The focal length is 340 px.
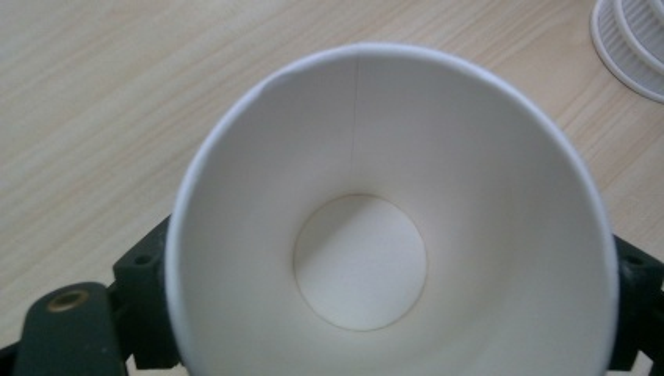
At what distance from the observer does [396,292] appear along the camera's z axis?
120mm

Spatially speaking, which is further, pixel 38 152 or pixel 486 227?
pixel 38 152

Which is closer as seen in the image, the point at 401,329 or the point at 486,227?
the point at 486,227

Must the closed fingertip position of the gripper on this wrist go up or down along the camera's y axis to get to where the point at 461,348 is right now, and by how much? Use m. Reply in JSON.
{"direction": "down", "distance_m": 0.032}

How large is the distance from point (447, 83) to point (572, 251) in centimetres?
4.0

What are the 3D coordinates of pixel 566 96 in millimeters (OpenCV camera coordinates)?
(116, -45, 165)

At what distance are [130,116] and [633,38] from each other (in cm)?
23.8

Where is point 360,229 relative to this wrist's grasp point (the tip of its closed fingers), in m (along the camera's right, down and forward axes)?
(0.001, 0.009, 0.016)

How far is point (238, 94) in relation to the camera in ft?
0.552

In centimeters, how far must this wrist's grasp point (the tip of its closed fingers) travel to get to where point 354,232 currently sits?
1.9

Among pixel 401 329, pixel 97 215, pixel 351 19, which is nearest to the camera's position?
pixel 401 329

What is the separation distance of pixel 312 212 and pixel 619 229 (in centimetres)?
13.8

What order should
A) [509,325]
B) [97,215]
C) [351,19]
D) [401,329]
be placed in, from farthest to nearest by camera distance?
[351,19] > [97,215] > [401,329] > [509,325]

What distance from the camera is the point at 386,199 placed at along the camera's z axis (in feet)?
0.418

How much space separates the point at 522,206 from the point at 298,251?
7.7 cm

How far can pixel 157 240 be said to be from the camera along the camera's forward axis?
65mm

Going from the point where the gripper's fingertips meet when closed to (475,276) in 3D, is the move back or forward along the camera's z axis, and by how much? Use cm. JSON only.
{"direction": "back", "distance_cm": 2.5}

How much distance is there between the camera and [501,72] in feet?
0.554

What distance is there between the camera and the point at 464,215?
9.0 centimetres

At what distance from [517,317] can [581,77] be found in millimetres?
154

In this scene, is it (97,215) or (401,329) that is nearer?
(401,329)

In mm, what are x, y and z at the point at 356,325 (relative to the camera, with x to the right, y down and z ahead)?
(9, 48, 117)

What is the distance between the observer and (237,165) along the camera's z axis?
7.1 cm

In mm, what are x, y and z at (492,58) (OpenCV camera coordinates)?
(82, -65, 171)

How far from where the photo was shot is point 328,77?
0.069 m

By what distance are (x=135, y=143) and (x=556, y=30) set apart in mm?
220

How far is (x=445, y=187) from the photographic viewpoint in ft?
0.303
